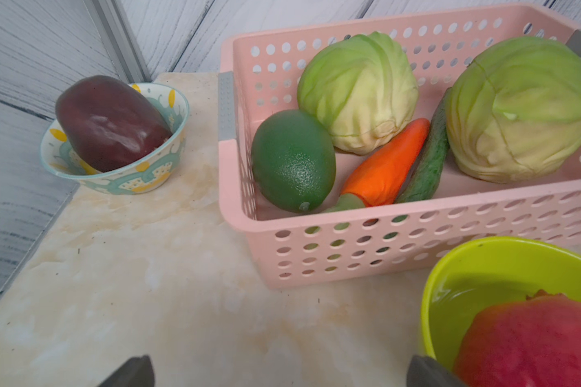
Need to align with the patterned bowl near (144, 175): what's my horizontal and vertical correction? Answer in a sentence.
Shift 3.8 inches to the left and 0.5 inches up.

Tell me the distance from the viewpoint to the carrot near (374, 181). Tell me briefly.
7.8 inches, roughly.

Along the approach vector, what's the offset from the TCP to the patterned bowl near (144, 175)? Tell me briefly.
5.3 inches.

